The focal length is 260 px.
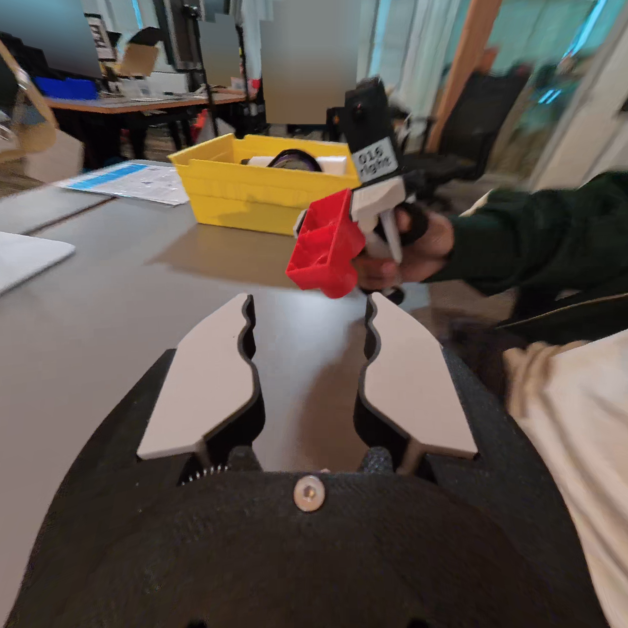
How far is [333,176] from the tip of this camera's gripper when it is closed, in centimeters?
27.1

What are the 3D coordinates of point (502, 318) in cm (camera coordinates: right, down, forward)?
(99.0, 2.1, 138.4)

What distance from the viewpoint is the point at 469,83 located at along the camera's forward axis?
2005mm

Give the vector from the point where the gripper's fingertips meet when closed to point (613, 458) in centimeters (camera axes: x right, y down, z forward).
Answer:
(20.6, 10.8, 3.5)

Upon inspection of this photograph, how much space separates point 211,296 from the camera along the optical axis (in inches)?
12.24

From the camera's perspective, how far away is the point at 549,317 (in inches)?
12.83

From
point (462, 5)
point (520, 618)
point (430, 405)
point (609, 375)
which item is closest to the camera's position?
point (520, 618)

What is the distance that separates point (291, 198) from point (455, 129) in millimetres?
2435

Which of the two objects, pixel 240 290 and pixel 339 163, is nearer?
pixel 240 290

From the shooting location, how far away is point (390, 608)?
0.124 ft

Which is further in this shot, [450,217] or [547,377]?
[450,217]

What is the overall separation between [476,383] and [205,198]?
0.449 m

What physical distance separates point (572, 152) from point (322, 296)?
3.788 metres

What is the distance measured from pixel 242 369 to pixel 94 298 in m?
0.315

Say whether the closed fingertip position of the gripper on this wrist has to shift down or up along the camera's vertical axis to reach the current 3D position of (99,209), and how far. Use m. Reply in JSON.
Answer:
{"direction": "up", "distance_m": 0.181}

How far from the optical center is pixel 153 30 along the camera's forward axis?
72.33 inches

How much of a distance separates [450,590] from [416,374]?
48mm

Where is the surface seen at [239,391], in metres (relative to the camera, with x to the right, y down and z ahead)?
(-0.021, 0.022, 0.075)

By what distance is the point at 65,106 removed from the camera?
5.480ft

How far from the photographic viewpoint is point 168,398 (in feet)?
0.240

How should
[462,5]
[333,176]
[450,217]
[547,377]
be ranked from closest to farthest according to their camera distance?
[547,377] < [450,217] < [333,176] < [462,5]

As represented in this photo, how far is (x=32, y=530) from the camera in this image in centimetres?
15.0

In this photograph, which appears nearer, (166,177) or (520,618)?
(520,618)

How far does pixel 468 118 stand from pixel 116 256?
2596mm

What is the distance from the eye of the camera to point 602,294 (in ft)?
0.905

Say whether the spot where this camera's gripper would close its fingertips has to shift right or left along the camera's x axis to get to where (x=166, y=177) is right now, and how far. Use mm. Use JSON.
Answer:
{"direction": "left", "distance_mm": 351}

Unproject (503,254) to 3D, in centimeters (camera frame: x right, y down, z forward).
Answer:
(21.2, -6.6, 29.5)
